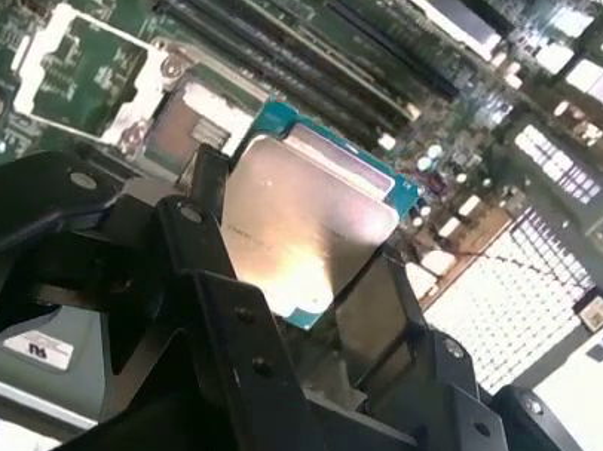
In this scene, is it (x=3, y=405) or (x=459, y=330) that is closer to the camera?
(x=3, y=405)

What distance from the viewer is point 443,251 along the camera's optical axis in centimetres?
35.2

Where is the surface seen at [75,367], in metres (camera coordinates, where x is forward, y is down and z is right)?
(0.274, 0.068, -0.108)

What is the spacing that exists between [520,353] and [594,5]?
0.613 feet

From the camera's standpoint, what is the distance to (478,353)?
0.995ft

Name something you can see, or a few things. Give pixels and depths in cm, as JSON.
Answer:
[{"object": "cpu", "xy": [305, 239], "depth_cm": 14.3}]

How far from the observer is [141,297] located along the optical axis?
103 mm

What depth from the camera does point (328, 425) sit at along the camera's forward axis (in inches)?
3.29

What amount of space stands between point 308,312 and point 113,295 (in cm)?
6.4

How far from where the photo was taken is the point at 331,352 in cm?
40.5

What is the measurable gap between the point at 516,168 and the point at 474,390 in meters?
0.26

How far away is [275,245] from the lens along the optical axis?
0.14 m

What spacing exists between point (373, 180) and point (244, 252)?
0.117ft

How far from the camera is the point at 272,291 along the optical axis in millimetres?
151

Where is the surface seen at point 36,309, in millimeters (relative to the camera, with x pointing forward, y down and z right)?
(97, 14, -45)

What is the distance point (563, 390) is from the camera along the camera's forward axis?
24.4cm

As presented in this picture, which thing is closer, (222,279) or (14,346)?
(222,279)
